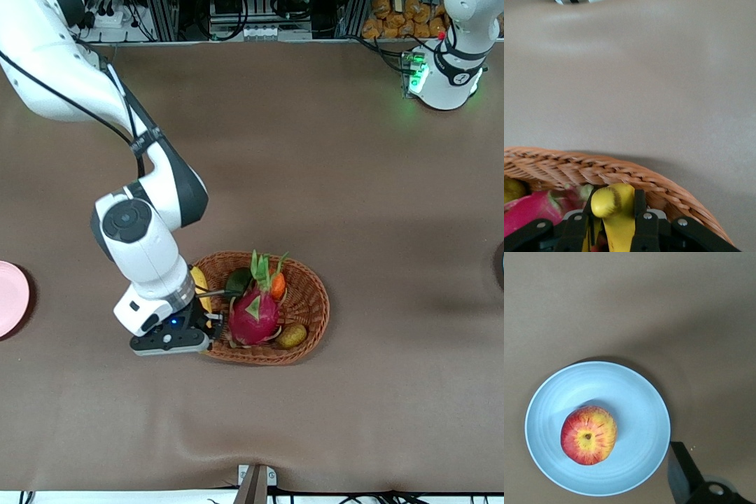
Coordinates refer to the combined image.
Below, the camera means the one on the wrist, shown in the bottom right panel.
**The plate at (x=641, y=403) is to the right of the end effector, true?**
Yes.

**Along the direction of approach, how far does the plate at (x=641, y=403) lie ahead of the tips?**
Still 0.229 metres.

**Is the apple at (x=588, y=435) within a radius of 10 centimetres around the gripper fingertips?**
No.

